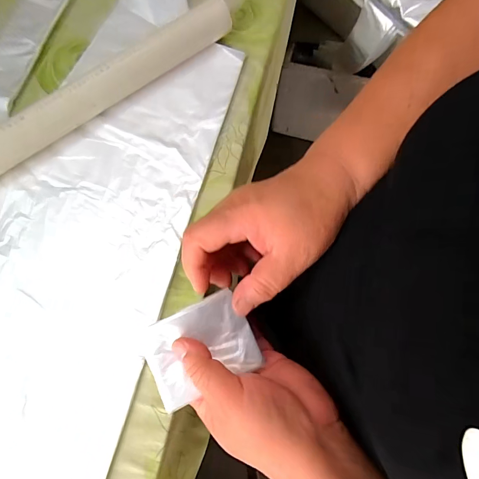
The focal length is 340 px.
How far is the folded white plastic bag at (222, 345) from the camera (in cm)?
26.2
